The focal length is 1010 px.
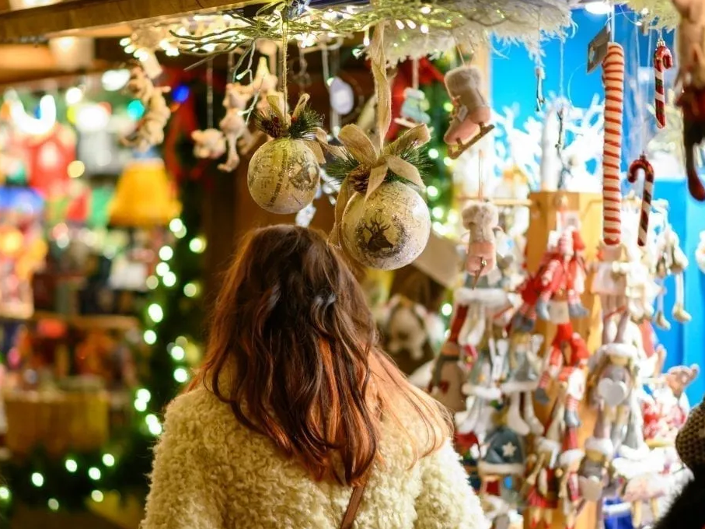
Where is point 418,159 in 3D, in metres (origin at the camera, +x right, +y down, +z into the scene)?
(0.11, -0.18, 1.68)

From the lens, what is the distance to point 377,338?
6.11 ft

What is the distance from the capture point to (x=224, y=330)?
1773 millimetres

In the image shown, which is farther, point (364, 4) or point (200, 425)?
point (364, 4)

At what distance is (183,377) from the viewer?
4.18 metres

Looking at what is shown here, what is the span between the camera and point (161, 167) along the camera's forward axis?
5.32 m

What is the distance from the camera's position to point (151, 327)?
4256 mm

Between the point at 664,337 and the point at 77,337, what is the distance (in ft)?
12.0

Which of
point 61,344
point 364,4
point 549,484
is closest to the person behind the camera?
point 364,4

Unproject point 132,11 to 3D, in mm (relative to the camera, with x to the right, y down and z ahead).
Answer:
(-500, -575, 2295)

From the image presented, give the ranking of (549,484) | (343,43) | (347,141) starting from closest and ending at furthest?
(347,141) → (549,484) → (343,43)

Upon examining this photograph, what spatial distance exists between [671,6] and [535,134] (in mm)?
1121

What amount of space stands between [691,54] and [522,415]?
1.55m

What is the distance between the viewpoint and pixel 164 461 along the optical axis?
5.63 feet

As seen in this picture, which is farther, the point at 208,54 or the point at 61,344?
the point at 61,344

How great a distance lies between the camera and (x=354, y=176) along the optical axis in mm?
1682

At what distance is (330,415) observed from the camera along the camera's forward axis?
5.62 feet

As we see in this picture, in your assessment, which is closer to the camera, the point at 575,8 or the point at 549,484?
the point at 575,8

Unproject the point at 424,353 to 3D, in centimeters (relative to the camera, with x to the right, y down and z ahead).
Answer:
(26, 31, 357)

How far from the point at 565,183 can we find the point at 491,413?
0.63 meters

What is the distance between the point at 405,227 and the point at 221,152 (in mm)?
1414

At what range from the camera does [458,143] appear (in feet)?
7.25

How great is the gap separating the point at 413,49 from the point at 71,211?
429 cm
